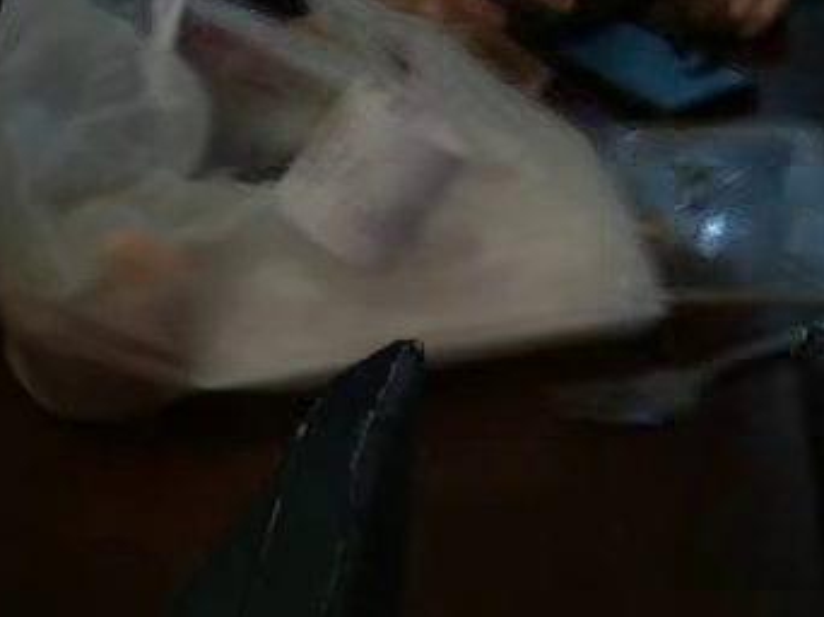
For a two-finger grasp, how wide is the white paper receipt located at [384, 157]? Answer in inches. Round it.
I'd say 2 inches.

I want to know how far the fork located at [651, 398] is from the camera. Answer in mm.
Looks like 365 millimetres.

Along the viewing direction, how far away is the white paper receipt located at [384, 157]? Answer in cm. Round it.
The camera is 34 centimetres from the white paper receipt located at [384, 157].

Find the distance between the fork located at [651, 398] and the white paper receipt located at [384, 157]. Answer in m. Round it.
Straight line: 0.13 metres.

